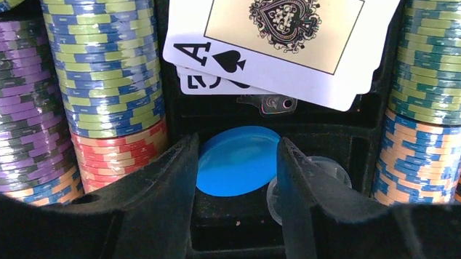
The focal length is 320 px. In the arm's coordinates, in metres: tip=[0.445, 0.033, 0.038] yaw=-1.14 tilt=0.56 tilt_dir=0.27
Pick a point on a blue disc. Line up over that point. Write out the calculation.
Blue disc: at (238, 162)
Where the gripper would land: (238, 142)
Offset right in the image ≈ 0.000 m
Offset up in the image ≈ -0.012 m
Image right, in the arm's axes = (cos(yaw), sin(yaw)) = (cos(-1.14), sin(-1.14)) = (0.418, -0.909)
Image up, in the arm's axes = (-sin(yaw), cos(yaw)) = (0.909, 0.418)
Move = offset right · image right + offset up · image up = 0.000 · (0.418, -0.909) + (-0.012) · (0.909, 0.418) = (-0.011, -0.005) m
Goal = tip + move = (0.445, 0.033) + (-0.011, -0.005) = (0.434, 0.028) m
Distance to move = √((-0.011)² + (-0.005)²) = 0.012 m
Lined up before the move (within 0.02 m)? 0.012 < 0.02, so yes
